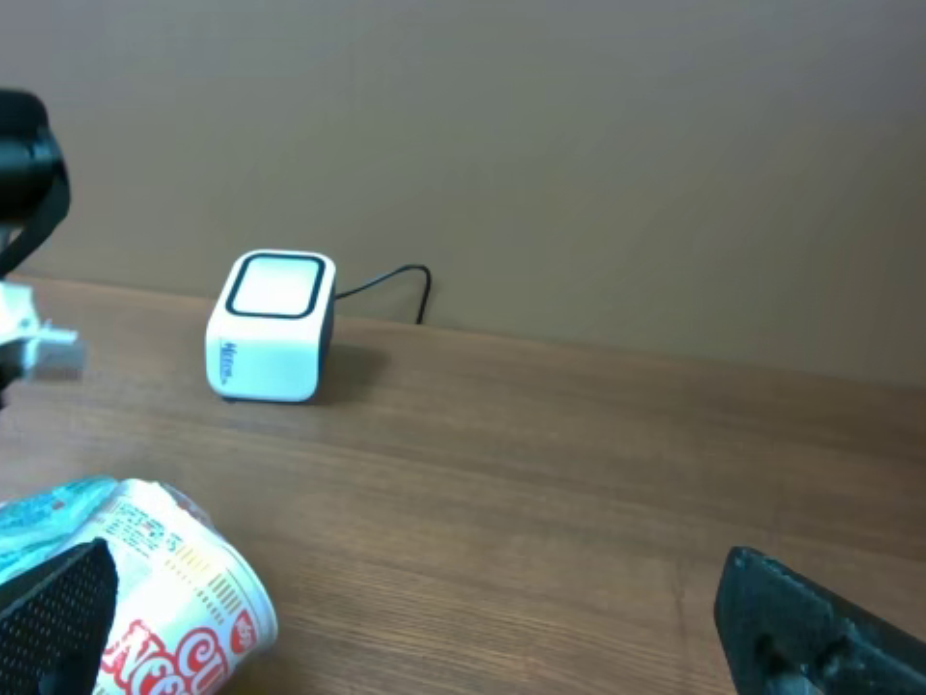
pixel of the cup noodle	[172, 599]
